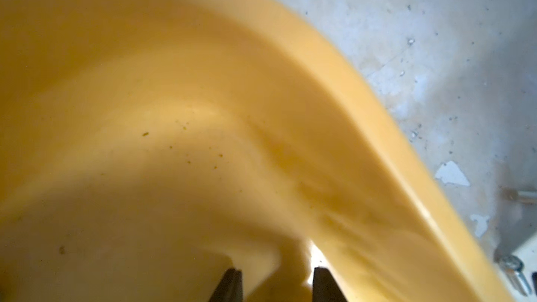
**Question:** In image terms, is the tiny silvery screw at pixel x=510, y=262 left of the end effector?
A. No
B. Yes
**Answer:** A.

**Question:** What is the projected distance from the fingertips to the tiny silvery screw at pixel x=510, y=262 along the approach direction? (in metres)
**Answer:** 0.018m

